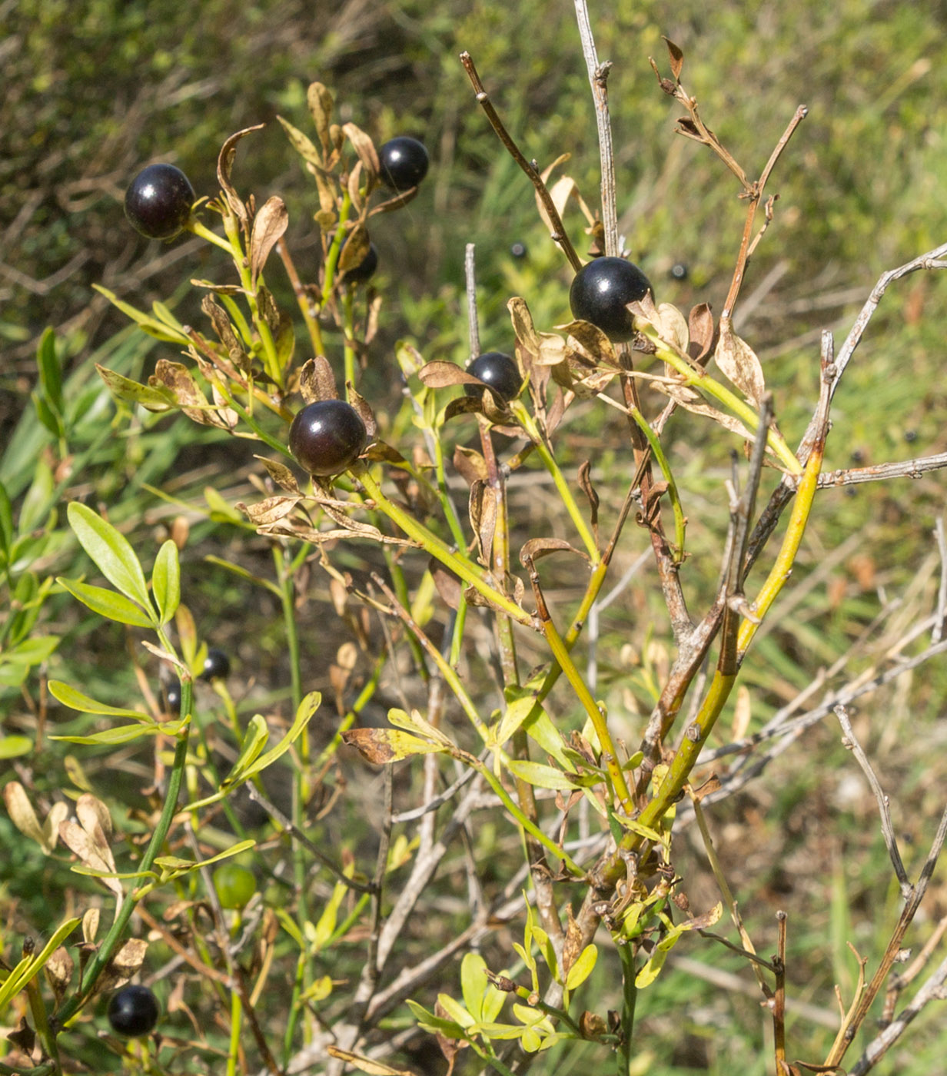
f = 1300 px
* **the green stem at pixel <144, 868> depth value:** 13.7cm
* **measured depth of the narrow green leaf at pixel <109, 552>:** 14.3cm
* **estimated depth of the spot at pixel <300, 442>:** 13.0cm
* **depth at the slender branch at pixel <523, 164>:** 13.6cm
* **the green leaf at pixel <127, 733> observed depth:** 13.1cm
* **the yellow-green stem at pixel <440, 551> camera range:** 13.6cm
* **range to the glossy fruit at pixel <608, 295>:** 13.2cm
